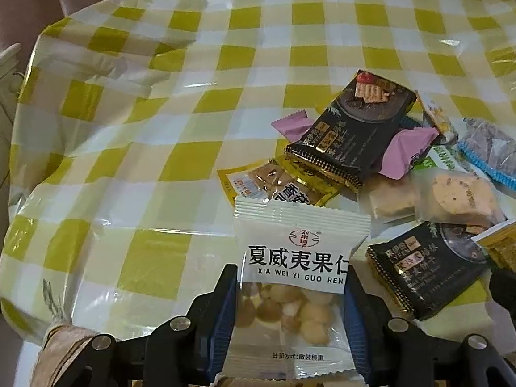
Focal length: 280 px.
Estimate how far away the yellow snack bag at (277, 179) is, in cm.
21.9
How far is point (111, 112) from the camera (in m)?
0.32
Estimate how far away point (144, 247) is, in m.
0.20
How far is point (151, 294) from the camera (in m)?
0.17
